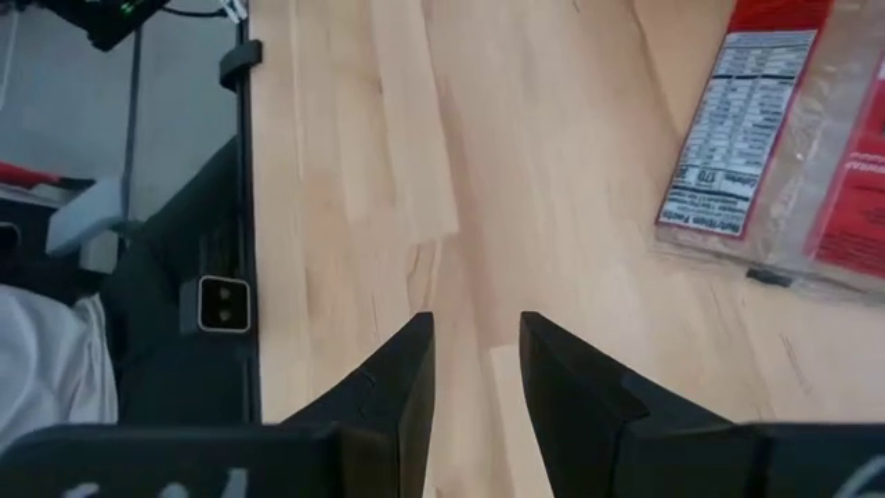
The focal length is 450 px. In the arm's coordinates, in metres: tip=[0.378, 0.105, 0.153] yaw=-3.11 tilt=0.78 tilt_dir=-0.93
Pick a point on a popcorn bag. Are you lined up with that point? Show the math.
Popcorn bag: at (772, 205)
Where the gripper would land if lowered vertically: (603, 351)
Gap right in the picture ≈ 0.084 m
Gap up in the picture ≈ 0.065 m
Picture right, in the arm's axes = (cos(yaw), sin(yaw)) = (cos(-3.11), sin(-3.11)) = (-1.000, -0.032)
Picture up, in the arm's axes = (-sin(yaw), cos(yaw)) = (0.032, -1.000)
Move = gap right × picture right + gap up × picture up = 0.084 × (-1.000, -0.032) + 0.065 × (0.032, -1.000) = (-0.082, -0.068) m
Goal = tip + move = (0.378, 0.105) + (-0.082, -0.068) = (0.296, 0.037) m
Distance to move = √((-0.082)² + (-0.068)²) = 0.107 m
Lined up (within 0.02 m)? 0.107 ≥ 0.02, so no
